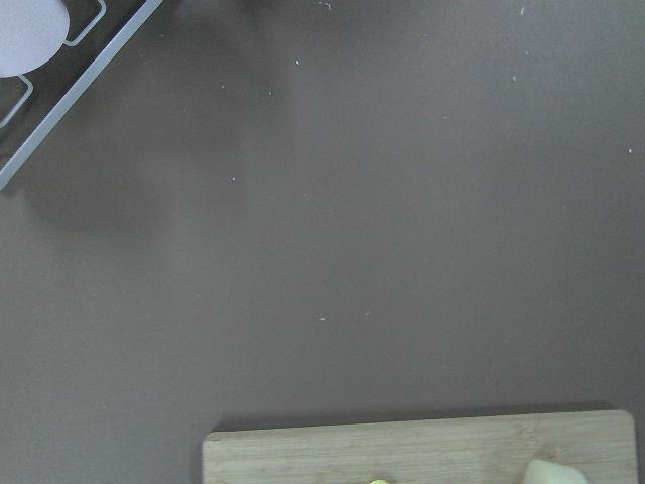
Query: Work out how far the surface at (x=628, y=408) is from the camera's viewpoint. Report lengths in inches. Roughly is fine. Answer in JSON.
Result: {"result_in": 15}
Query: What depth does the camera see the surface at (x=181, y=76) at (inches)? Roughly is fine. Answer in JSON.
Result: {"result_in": 15}
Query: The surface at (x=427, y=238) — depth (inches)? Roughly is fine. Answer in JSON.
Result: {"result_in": 15}
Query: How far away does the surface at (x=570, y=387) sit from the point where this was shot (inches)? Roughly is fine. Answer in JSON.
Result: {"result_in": 15}
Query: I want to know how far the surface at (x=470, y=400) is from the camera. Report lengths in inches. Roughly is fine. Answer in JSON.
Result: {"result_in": 15}
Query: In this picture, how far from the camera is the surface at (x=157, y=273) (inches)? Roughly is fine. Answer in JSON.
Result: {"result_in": 15}
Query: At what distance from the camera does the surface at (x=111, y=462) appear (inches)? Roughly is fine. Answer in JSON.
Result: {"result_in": 14}
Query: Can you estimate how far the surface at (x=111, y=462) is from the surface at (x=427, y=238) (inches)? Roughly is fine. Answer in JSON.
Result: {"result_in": 12}
